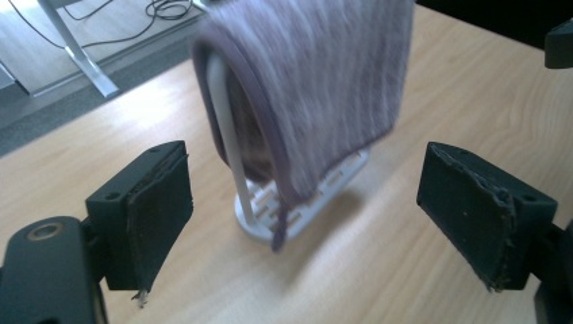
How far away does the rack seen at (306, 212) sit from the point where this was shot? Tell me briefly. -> That's 27.3 cm.
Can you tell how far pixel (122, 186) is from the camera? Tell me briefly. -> 6.9 cm from the camera.
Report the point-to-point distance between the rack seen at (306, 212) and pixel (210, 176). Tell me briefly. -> About 10.6 cm, straight-line.
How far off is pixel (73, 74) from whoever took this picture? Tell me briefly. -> About 137.4 cm.
